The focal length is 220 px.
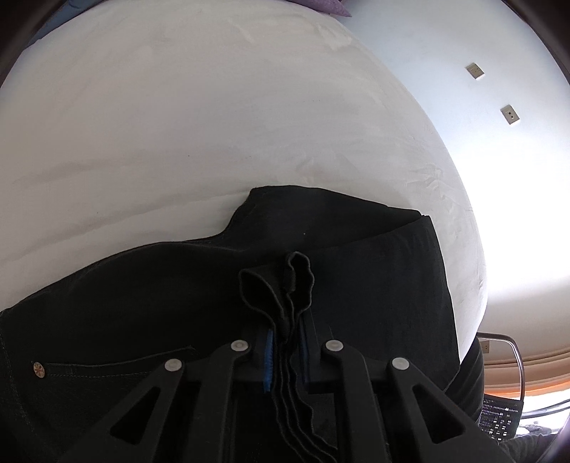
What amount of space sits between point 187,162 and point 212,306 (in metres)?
0.096

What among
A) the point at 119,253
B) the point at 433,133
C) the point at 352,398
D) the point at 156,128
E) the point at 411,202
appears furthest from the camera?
the point at 433,133

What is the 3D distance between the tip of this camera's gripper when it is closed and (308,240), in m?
0.049

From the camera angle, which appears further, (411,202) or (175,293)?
(411,202)

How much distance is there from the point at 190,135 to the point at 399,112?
433mm

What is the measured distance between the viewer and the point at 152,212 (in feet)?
0.373

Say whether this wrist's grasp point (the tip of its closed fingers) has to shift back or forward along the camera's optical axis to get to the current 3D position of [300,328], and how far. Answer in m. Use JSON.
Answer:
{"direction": "back", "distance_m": 0.035}

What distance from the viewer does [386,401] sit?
5.6 cm

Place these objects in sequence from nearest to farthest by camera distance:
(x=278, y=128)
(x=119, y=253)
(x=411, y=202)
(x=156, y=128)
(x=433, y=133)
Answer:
1. (x=119, y=253)
2. (x=156, y=128)
3. (x=278, y=128)
4. (x=411, y=202)
5. (x=433, y=133)

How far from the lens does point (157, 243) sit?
0.110m

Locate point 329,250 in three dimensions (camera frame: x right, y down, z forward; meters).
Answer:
(0.034, 0.006, 0.164)

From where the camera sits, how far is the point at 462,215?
0.363 metres

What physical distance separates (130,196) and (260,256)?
9.3 centimetres

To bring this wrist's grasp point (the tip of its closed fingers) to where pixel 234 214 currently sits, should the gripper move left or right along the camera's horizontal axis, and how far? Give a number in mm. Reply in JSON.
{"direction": "left", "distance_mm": 32}

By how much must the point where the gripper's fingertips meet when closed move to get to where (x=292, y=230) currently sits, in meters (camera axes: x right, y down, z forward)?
(0.005, -0.044, 0.023)

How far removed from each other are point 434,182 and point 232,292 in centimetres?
39.2

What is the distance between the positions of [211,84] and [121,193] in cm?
14.0

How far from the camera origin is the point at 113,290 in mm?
94

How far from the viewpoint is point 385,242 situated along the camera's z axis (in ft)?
0.633

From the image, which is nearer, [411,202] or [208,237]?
[208,237]

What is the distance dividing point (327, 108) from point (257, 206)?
0.181m

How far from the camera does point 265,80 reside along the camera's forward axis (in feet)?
0.647

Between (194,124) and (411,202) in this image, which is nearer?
(194,124)

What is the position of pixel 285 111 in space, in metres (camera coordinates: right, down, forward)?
(0.001, -0.134, 0.194)

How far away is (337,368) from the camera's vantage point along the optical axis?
6.9cm

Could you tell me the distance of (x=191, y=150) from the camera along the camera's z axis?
137 millimetres

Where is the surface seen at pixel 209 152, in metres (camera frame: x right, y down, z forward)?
(-0.055, -0.065, 0.143)
